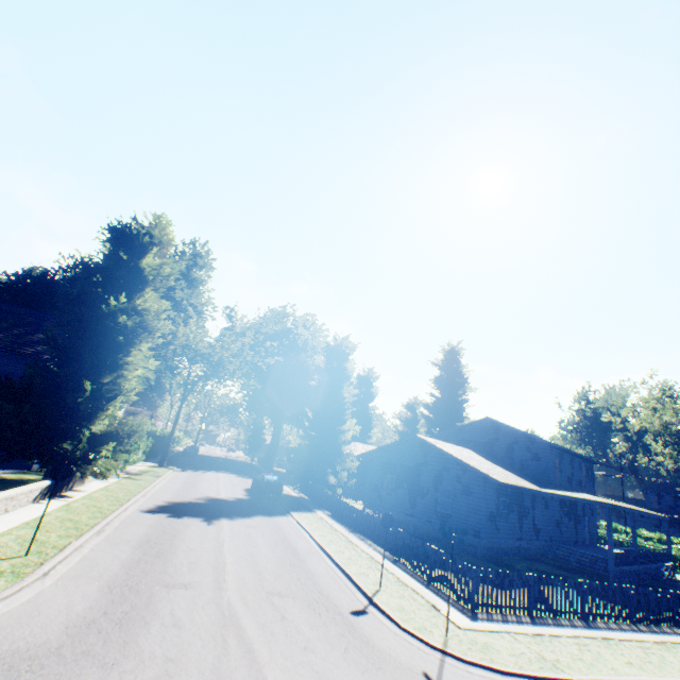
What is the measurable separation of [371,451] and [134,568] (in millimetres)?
20689

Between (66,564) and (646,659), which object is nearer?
(66,564)

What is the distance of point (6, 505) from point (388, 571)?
546 inches

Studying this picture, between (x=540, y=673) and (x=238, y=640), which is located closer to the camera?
(x=238, y=640)

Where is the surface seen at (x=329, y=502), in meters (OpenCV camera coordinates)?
(-0.77, 12.37, 25.95)

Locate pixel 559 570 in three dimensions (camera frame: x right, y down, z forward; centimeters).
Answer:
(1354, 1420, 2098)

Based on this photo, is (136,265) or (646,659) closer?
(646,659)

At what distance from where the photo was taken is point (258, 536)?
1540 centimetres

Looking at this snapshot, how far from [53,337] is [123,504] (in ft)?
29.7

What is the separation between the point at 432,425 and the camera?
53781 mm

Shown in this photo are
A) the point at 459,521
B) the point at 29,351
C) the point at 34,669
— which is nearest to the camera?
the point at 34,669

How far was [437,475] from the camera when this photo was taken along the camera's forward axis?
23.5 metres

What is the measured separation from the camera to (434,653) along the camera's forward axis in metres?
8.05

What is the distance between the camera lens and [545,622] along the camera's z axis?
11.3 meters

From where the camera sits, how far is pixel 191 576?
977 cm

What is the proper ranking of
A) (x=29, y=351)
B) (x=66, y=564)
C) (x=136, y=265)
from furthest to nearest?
(x=29, y=351) > (x=136, y=265) > (x=66, y=564)

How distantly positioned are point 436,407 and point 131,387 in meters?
45.1

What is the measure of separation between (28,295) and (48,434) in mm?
31976

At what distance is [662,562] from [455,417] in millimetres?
27940

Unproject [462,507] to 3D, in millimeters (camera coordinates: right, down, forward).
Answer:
(7721, 10528, 21391)

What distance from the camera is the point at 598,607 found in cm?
1284

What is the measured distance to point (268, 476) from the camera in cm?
2848

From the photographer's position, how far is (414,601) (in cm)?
1085
